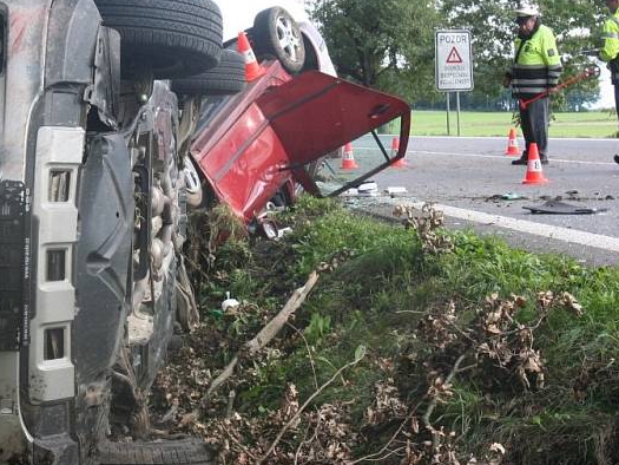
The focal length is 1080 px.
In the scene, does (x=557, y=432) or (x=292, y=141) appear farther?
(x=292, y=141)

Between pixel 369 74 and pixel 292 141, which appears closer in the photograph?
pixel 292 141

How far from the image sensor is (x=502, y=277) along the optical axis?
13.3 feet

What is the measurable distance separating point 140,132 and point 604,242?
9.77 ft

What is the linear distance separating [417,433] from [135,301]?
97cm

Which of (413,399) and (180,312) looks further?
(180,312)

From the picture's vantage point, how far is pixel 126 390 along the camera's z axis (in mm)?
3317

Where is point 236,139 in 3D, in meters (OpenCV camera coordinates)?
(-0.42, -0.54, 6.24)

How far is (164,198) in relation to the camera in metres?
3.92

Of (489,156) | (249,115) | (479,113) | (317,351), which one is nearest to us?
(317,351)

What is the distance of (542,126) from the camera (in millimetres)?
13068

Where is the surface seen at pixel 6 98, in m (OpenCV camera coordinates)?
(-0.74, -0.33, 2.60)

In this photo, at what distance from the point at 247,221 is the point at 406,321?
2.41 metres

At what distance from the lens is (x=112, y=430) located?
3.32 meters

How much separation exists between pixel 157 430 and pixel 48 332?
1024 mm

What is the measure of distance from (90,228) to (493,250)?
7.35ft

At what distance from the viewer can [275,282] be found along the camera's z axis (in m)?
5.57

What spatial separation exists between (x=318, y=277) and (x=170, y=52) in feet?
6.27

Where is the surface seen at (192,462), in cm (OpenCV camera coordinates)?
(-34, 67, 316)

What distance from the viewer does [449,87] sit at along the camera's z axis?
69.7ft

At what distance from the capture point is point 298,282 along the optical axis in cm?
539

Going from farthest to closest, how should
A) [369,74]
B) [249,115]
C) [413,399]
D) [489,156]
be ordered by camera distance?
[369,74]
[489,156]
[249,115]
[413,399]

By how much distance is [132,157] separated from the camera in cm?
336
